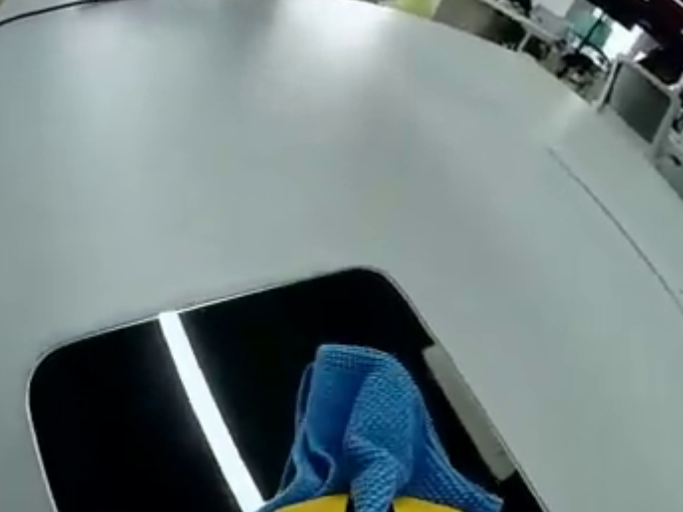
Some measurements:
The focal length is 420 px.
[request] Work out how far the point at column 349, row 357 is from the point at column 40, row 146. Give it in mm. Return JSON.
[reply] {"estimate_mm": 200}
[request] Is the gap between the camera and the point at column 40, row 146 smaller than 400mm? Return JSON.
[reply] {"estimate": true}
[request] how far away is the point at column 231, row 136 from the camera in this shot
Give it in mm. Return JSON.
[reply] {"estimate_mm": 237}
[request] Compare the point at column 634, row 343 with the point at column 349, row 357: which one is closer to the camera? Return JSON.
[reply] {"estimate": "point at column 349, row 357"}
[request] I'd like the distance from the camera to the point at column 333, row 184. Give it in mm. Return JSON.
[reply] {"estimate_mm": 235}
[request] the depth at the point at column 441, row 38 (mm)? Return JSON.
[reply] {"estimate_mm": 660}
